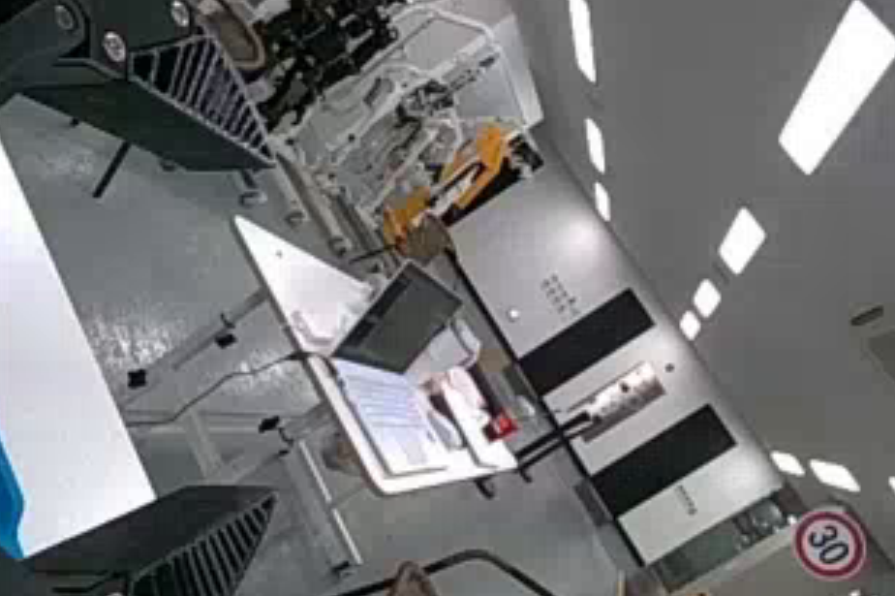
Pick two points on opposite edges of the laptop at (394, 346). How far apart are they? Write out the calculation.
True span ≈ 34.8 cm
Edges: (382, 462), (403, 271)
Apparent span = √((403 - 382)² + (462 - 271)²) = 192 px
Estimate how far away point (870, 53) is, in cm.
246.4
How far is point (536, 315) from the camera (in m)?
9.041
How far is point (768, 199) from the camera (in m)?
4.347
